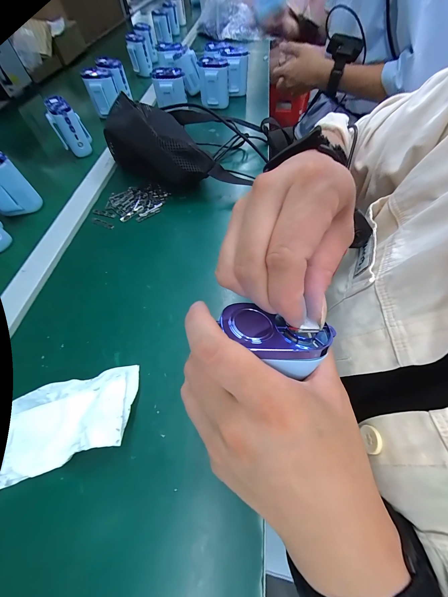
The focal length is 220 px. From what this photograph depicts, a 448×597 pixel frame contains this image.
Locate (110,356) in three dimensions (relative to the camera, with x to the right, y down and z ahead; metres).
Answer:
(-0.123, 0.063, 0.243)

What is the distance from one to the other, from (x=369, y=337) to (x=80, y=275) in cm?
34.3

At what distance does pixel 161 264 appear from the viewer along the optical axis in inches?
12.39

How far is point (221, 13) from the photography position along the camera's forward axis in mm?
834

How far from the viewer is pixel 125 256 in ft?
1.05

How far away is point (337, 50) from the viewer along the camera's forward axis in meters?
0.48

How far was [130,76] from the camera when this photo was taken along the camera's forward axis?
71.2cm

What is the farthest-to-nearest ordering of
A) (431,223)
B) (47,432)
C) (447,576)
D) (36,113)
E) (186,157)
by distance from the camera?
(36,113) → (186,157) → (47,432) → (431,223) → (447,576)

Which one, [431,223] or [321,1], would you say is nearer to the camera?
[431,223]

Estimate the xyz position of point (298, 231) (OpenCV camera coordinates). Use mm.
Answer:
(34, -31, 102)

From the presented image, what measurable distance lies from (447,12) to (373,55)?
126mm

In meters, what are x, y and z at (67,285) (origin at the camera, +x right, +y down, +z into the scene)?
(-0.212, -0.018, 0.303)

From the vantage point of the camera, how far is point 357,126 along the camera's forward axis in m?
0.25

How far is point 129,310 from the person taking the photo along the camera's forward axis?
275 mm

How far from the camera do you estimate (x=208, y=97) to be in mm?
533

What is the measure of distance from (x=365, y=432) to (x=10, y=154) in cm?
100.5

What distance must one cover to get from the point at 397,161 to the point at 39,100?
1.01 meters

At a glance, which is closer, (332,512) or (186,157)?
(332,512)

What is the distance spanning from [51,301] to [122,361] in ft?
0.46

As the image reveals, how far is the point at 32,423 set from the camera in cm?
19.7

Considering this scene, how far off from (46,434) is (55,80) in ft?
3.69

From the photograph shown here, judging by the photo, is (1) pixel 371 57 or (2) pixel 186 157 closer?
(2) pixel 186 157

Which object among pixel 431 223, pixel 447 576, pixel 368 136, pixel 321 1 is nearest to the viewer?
pixel 447 576
